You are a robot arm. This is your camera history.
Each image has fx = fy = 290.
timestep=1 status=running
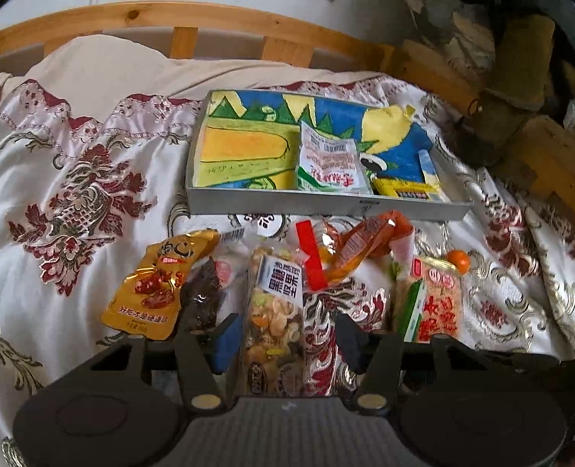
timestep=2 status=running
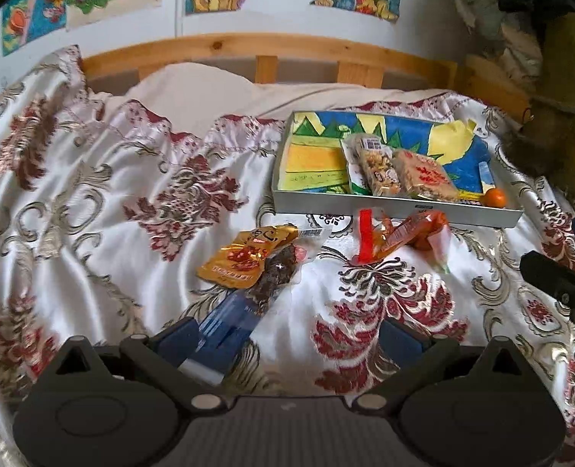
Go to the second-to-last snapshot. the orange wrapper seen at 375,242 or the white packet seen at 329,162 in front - The orange wrapper
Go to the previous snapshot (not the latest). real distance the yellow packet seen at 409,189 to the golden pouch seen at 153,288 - 32 cm
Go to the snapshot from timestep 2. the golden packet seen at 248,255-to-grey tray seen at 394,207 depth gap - 5 cm
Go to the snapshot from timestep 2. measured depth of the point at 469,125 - 44 cm
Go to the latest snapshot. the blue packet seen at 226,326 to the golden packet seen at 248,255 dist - 8 cm
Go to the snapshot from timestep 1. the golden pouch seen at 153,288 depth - 18 cm
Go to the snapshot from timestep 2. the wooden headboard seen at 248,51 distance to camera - 52 cm
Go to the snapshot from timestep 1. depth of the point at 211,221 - 27 cm
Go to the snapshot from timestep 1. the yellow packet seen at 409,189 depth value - 34 cm
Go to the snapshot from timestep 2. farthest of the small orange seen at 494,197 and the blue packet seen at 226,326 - The small orange
